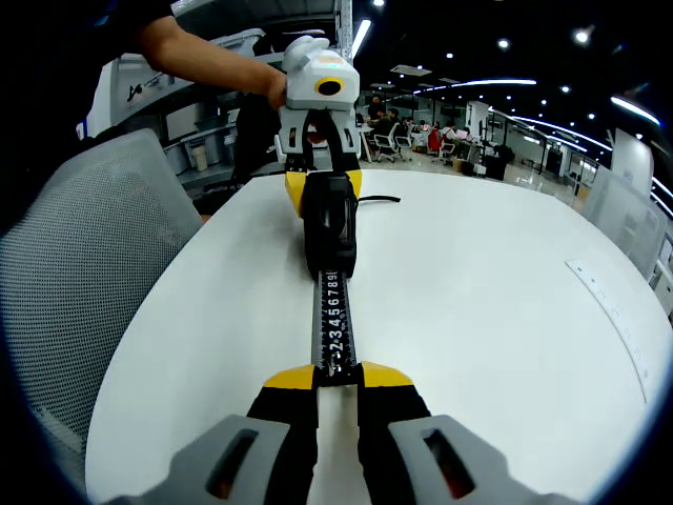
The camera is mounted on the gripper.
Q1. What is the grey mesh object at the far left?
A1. It looks like the mesh back of a chair.

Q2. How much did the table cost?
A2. Can't tell from the photo.

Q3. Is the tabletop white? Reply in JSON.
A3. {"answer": "yes"}

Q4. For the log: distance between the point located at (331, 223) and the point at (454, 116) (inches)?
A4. Roughly 257.0 inches.

